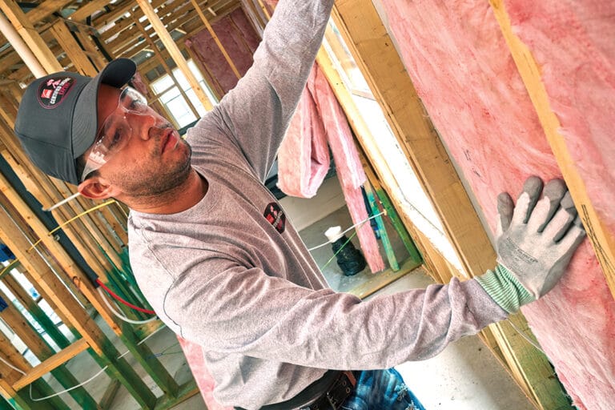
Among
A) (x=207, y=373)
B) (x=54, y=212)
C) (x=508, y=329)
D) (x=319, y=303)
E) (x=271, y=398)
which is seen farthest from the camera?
(x=54, y=212)

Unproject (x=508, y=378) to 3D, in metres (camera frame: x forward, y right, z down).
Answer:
(3.00, 1.16, 1.00)

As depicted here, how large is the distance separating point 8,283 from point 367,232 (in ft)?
11.4

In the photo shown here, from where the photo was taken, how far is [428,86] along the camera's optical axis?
1.27 meters

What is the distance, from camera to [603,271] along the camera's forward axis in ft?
2.67

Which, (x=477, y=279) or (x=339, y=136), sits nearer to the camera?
(x=477, y=279)

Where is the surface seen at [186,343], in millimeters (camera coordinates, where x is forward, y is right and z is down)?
(3246, -756, 861)

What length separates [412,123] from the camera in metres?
1.94

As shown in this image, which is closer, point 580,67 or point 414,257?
point 580,67

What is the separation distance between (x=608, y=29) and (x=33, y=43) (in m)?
2.80

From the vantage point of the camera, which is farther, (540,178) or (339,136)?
(339,136)

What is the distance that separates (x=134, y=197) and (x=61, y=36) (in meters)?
3.13

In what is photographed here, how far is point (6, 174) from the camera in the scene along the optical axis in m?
4.56

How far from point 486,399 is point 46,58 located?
2993 millimetres

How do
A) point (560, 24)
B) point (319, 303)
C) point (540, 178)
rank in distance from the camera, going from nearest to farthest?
point (560, 24) < point (540, 178) < point (319, 303)

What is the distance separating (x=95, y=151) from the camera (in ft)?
4.83

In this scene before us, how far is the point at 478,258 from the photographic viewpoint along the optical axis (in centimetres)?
205

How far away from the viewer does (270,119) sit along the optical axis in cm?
187

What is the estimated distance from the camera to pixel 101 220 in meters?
5.63

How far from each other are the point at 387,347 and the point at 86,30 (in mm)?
4468

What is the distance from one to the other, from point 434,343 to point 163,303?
731 mm

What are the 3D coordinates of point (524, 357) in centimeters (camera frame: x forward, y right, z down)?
(235, 98, 69)

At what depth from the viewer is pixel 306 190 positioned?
3.62 m
